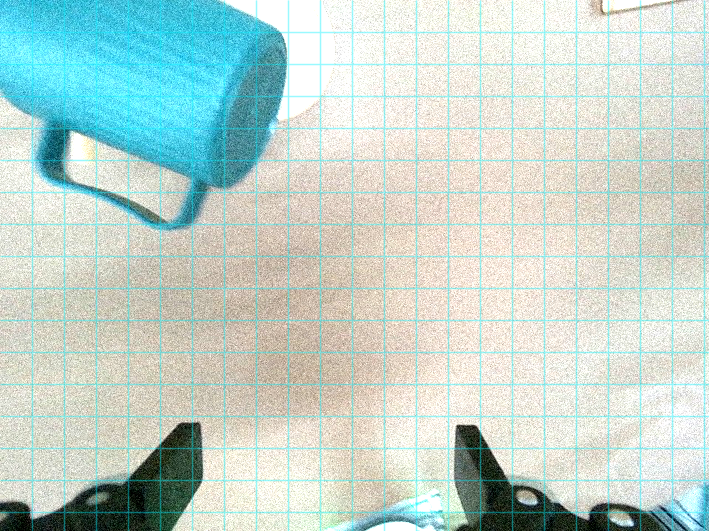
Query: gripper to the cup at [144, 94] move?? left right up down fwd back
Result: 7.2 cm to the left / 12.9 cm up / 1.0 cm forward
